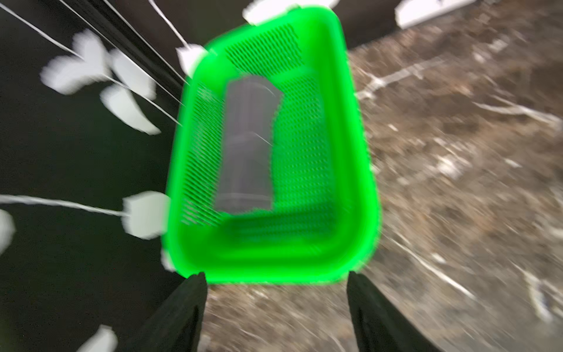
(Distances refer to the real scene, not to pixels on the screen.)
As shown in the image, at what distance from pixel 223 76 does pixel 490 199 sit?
0.437 m

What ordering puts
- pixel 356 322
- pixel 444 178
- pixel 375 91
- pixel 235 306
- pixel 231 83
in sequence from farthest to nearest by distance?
1. pixel 231 83
2. pixel 375 91
3. pixel 235 306
4. pixel 444 178
5. pixel 356 322

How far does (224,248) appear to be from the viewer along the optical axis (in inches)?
12.12

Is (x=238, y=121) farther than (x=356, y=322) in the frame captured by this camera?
Yes

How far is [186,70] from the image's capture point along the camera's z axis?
0.434m

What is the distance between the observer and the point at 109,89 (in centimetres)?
30.8

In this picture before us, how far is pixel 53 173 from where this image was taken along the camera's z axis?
229 millimetres

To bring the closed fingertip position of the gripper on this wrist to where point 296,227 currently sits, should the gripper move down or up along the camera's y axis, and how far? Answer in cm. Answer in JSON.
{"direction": "down", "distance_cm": 2.7}

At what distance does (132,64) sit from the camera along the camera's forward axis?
1.156 feet

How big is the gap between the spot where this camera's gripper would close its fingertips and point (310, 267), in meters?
0.109

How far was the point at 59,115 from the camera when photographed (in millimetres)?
243

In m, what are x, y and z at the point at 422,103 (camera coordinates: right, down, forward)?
(0.219, -0.098, 0.297)

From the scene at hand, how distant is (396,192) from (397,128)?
95 millimetres

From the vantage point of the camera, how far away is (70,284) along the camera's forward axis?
22.5 centimetres

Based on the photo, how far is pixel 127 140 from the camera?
319 millimetres

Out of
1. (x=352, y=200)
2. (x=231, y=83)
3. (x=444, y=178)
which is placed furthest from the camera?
(x=231, y=83)

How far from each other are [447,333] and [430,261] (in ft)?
0.220

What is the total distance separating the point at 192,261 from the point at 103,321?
13.2 cm

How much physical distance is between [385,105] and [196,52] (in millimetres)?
373

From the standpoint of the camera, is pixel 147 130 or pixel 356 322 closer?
pixel 356 322

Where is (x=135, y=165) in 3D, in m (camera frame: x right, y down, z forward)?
(-0.234, -0.011, 0.323)

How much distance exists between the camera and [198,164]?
0.312 meters

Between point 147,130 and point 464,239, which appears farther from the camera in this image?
point 147,130

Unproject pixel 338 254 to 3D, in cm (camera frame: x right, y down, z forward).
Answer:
(6.0, 7.7, 19.7)

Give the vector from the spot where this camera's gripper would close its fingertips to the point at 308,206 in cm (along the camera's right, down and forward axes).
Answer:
(4.5, -0.1, 20.4)

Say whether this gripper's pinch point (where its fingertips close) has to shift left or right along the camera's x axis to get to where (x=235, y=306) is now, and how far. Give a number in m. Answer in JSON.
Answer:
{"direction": "left", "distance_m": 0.065}

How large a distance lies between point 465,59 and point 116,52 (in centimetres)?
55.5
